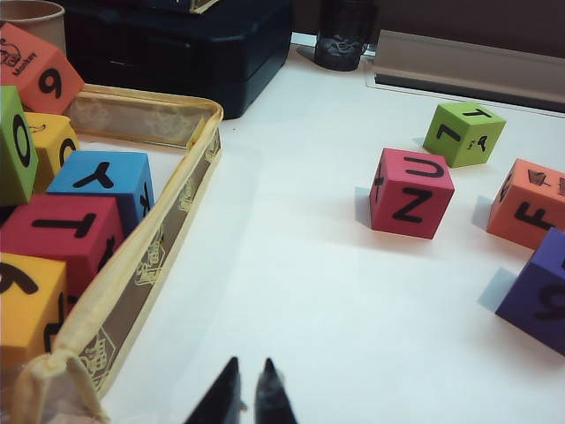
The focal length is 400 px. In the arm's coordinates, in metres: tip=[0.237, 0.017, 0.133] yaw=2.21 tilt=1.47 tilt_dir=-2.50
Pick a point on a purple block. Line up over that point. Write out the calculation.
Purple block: at (538, 297)
Where the gripper would land: below the image
Error right in the image ≈ 0.168 m
Error up in the image ≈ 0.121 m
Image right, in the arm's axes = (cos(yaw), sin(yaw)) = (cos(2.21), sin(2.21)) = (-0.597, 0.803)
Image up, in the arm's axes = (-sin(yaw), cos(yaw)) = (-0.803, -0.597)
Move = error right · image right + error up · image up = 0.168 · (-0.597, 0.803) + 0.121 · (-0.803, -0.597) = (-0.197, 0.063) m
Goal = tip + move = (0.237, 0.017) + (-0.197, 0.063) = (0.040, 0.080) m
Distance to move = √((-0.197)² + 0.063²) = 0.207 m
Lined up already (within 0.02 m)? 0.207 ≥ 0.02, so no
